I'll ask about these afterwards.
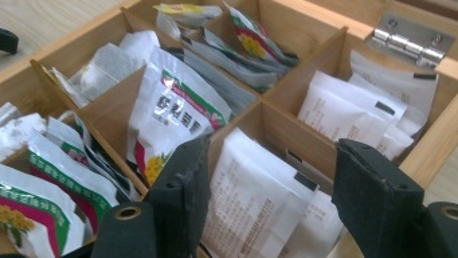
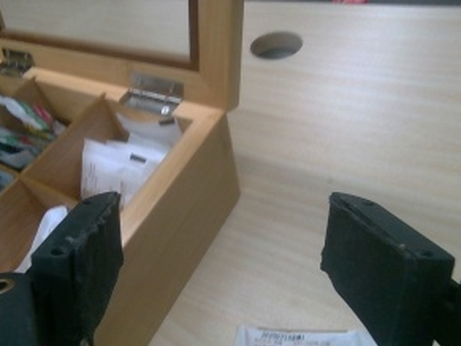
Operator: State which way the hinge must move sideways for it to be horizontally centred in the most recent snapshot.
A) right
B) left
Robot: A) right
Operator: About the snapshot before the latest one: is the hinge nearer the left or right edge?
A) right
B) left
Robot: A) right
